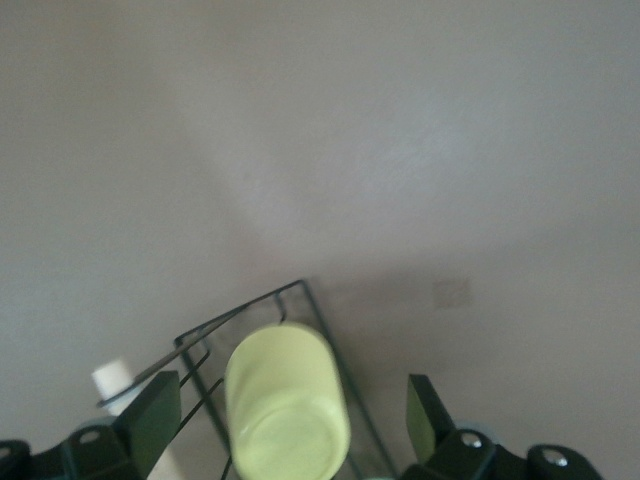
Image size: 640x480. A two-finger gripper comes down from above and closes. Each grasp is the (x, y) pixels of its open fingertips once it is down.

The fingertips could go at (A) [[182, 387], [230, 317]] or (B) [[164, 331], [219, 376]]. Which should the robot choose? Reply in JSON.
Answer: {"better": "B", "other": "blocked"}

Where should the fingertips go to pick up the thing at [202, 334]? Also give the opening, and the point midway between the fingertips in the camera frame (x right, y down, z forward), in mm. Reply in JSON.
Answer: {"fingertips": [[176, 332], [213, 375]], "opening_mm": 51, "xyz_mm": [-115, 101, 347]}

